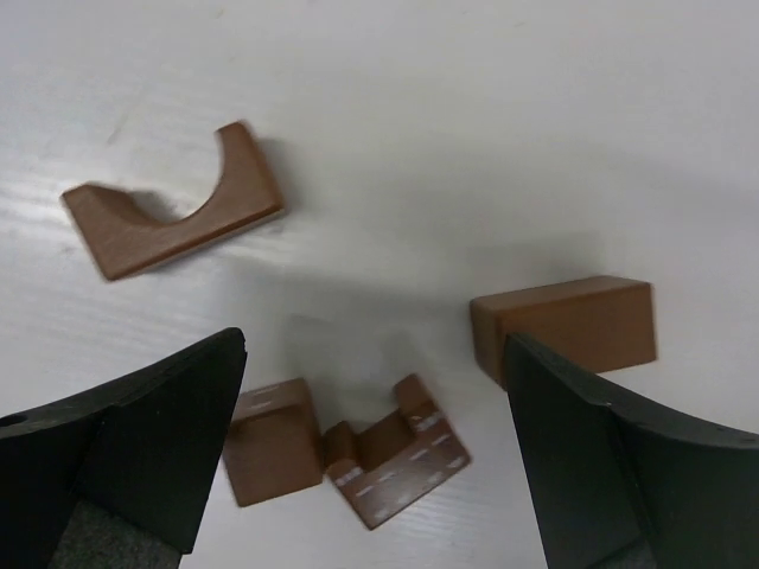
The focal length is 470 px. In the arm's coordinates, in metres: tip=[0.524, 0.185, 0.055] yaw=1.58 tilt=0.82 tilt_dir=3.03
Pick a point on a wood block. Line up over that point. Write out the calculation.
Wood block: at (594, 320)
Going straight down, the gripper lands at: (365, 325)
Gap right in the picture ≈ 0.078 m
Gap up in the picture ≈ 0.004 m
Picture right, in the arm's axes = (cos(yaw), sin(yaw)) = (cos(1.58), sin(1.58)) = (-0.009, 1.000)
Picture up, in the arm's axes = (-sin(yaw), cos(yaw)) = (-1.000, -0.009)
Move = gap right * picture right + gap up * picture up = 0.078 * (-0.009, 1.000) + 0.004 * (-1.000, -0.009) = (-0.005, 0.078) m
Target = tip + move = (0.524, 0.185) + (-0.005, 0.078) = (0.519, 0.263) m
Distance to move = sqrt((-0.005)^2 + 0.078^2) = 0.078 m
Lined up already (within 0.02 m)? 0.078 >= 0.02, so no
